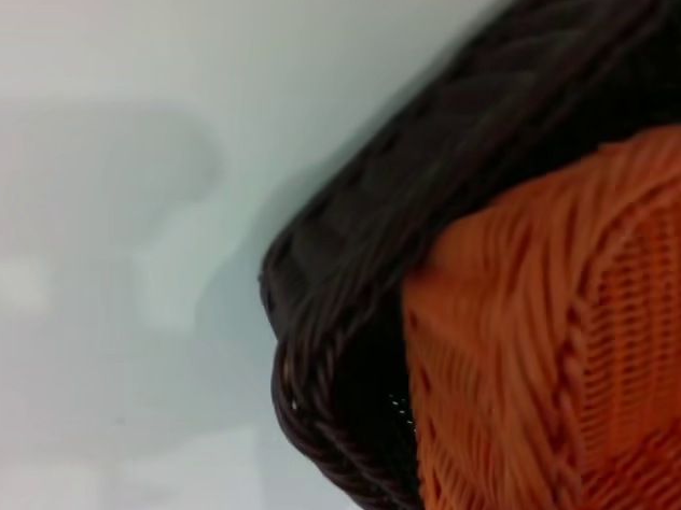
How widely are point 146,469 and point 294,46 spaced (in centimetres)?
19.7

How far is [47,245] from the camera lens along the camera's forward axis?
0.232 m

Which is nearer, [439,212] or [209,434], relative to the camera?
[439,212]

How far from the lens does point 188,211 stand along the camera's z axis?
255 millimetres

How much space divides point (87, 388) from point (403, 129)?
16.3 centimetres

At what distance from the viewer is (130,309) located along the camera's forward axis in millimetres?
261

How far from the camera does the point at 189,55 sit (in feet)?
0.750

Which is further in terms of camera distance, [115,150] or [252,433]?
[252,433]

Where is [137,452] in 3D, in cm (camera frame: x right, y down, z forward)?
(-9.0, 8.8, 29.3)

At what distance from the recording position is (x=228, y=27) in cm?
23.1

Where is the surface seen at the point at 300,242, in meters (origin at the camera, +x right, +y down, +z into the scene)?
(-0.016, -0.005, 0.253)

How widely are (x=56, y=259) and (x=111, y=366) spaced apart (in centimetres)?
5.4

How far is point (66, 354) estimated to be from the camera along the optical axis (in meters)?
0.254

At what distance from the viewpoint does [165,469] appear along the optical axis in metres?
0.306

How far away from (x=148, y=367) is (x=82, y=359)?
28 mm

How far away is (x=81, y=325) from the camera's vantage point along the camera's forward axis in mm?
252

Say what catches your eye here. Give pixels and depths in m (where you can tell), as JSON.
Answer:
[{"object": "brown basket", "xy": [349, 320], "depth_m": 0.203}, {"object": "orange weave", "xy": [556, 340]}]
